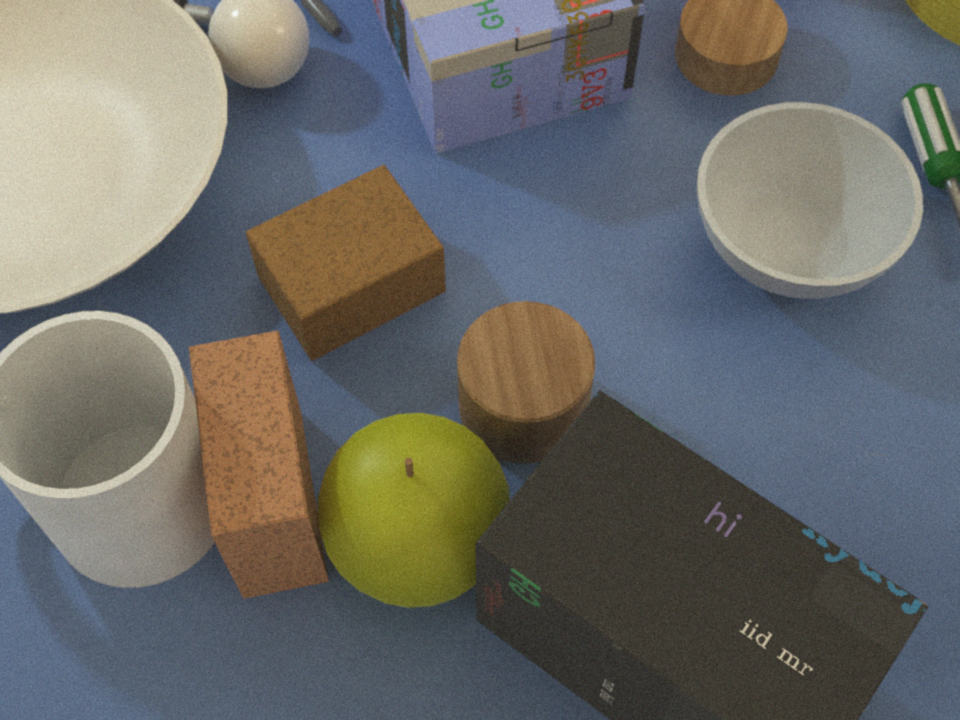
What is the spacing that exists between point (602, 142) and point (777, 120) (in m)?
0.075

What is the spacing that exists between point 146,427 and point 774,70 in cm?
30.9

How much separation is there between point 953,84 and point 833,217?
9.7 centimetres

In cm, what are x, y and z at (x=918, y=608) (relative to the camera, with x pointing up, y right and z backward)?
(-7.3, 12.9, -38.8)

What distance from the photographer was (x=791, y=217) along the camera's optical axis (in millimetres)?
544

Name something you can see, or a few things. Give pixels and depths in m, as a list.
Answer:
- cylinder (730,44): 0.568 m
- box (348,261): 0.499 m

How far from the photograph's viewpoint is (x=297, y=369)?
516 mm

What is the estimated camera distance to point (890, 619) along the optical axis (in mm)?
386

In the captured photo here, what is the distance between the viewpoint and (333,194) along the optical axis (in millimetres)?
514

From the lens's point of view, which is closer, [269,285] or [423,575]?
[423,575]

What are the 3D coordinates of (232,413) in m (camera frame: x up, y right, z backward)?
(-0.018, -0.082, -0.435)

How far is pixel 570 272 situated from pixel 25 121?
0.801 feet

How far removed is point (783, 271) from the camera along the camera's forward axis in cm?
53.2

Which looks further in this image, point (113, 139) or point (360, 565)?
point (113, 139)

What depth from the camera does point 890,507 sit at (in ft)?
1.600

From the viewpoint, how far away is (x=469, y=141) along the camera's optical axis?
56.5cm

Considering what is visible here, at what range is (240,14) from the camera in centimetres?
54.8

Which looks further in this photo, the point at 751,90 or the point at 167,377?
the point at 751,90
